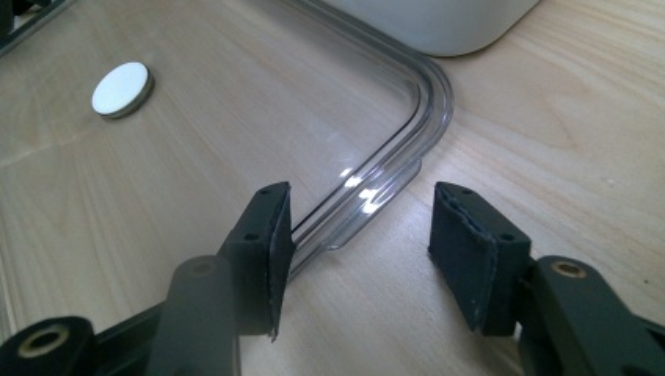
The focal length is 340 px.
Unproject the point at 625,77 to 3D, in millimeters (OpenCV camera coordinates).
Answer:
(100, -37, 115)

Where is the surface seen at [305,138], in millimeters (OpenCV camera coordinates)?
(-11, -20, 140)

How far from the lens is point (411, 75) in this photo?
137mm

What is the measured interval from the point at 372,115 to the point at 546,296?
0.09m

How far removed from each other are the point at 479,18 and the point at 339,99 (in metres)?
0.06

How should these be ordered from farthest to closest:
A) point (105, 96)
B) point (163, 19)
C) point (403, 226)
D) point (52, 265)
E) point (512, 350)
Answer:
1. point (163, 19)
2. point (105, 96)
3. point (52, 265)
4. point (403, 226)
5. point (512, 350)

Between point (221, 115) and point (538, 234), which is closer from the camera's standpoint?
point (538, 234)

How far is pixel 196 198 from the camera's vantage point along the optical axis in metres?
0.14

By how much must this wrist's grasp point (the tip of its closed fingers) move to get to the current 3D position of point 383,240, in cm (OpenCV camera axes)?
(0.8, 1.1, 0.1)

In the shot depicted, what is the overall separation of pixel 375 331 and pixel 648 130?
10.5 cm

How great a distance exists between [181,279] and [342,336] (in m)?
0.06

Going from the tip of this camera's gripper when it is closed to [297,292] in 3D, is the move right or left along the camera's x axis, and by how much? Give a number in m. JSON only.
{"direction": "left", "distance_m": 0.020}

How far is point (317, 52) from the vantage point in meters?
0.16

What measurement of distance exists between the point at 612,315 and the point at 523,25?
12.2cm

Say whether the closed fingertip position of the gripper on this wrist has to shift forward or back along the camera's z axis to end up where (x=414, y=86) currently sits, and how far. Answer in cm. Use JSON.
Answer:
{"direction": "forward", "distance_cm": 2.2}

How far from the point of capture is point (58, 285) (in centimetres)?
14.2

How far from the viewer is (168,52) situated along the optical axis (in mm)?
194

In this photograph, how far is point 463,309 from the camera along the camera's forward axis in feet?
0.27

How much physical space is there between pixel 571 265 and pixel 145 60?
22.2 cm

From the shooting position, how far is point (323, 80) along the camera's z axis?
151mm

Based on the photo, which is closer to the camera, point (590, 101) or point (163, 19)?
point (590, 101)

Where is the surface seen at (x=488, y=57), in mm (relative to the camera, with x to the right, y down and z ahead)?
(62, -51, 133)

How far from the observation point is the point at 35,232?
0.525ft

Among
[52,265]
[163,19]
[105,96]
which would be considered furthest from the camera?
[163,19]

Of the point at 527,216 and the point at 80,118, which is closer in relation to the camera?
the point at 527,216

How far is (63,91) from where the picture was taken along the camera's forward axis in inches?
8.17

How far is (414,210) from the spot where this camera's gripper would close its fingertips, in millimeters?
19
